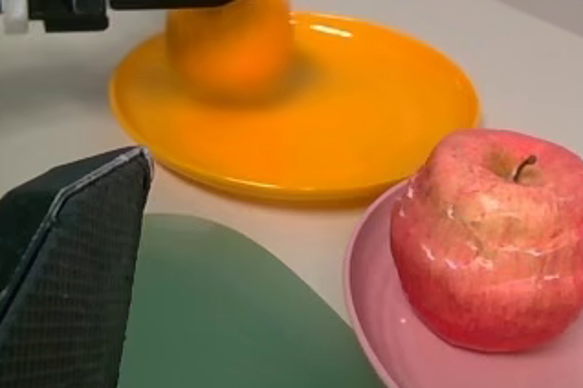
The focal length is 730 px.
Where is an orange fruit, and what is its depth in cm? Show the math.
Pixel: (230, 46)
Edge pixels: (174, 70), (296, 29)
Size in the image = √((296 − 174)² + (70 − 29)²) = 129 px
Physical size ≈ 7.1 cm
Distance = focal length × physical size ÷ size in the image = 730 × 7.1 ÷ 129 = 40.2 cm
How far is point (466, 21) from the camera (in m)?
0.567
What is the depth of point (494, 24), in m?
0.564
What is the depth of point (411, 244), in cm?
25.4
